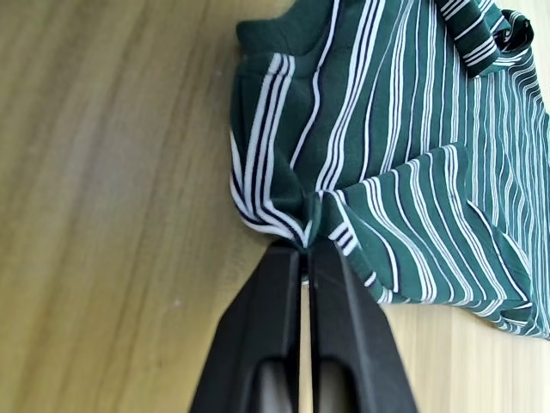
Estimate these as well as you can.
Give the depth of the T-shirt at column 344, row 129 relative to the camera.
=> Seen from the camera, the T-shirt at column 344, row 129 lies at a depth of 12.4 centimetres.
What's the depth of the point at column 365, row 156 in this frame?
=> In camera coordinates, the point at column 365, row 156 has a depth of 13.3 centimetres.
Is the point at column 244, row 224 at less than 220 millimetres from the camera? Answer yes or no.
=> Yes.
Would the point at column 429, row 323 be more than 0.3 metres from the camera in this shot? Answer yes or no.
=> No.
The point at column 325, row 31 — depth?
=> Along the camera's viewing axis, the point at column 325, row 31 is 11.9 centimetres out.
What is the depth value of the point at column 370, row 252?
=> From the viewpoint of this photo, the point at column 370, row 252 is 12.4 centimetres away.
